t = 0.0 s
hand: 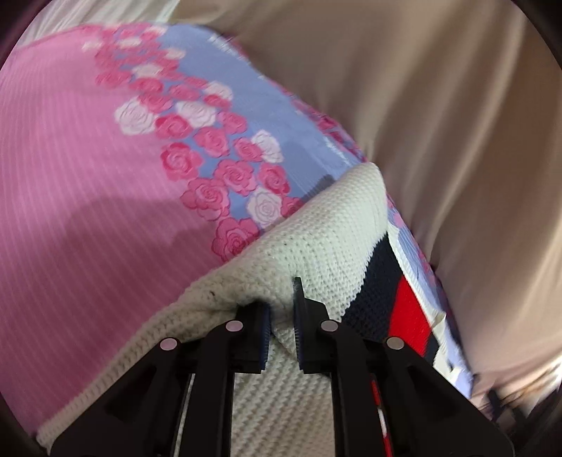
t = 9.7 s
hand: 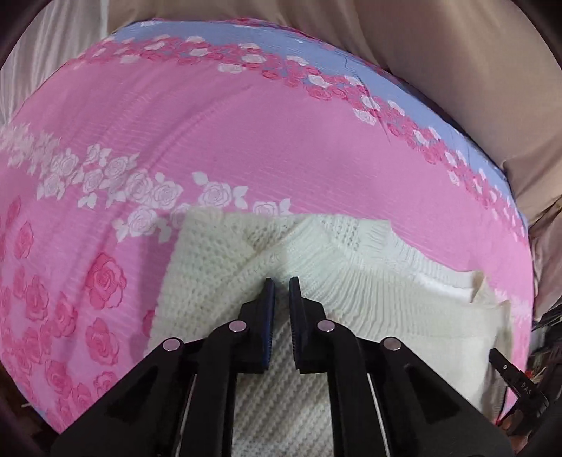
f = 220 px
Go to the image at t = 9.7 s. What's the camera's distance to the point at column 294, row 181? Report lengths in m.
0.18 m
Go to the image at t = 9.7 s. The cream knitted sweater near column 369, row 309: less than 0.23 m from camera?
yes
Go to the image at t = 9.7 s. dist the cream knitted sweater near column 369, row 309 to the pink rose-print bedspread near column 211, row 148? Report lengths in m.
0.18 m
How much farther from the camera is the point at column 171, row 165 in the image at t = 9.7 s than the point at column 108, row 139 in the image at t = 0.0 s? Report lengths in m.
0.06 m
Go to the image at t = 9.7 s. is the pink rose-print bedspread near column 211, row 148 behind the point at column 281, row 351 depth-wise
yes
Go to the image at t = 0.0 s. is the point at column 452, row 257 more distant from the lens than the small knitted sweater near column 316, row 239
yes
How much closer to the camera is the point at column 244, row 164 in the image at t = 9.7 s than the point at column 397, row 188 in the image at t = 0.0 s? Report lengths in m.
0.21 m
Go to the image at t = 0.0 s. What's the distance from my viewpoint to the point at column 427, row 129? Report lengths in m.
0.28 m
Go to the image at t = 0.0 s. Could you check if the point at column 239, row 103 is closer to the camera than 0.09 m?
no
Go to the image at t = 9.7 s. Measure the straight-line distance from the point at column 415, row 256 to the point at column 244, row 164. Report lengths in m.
0.17 m
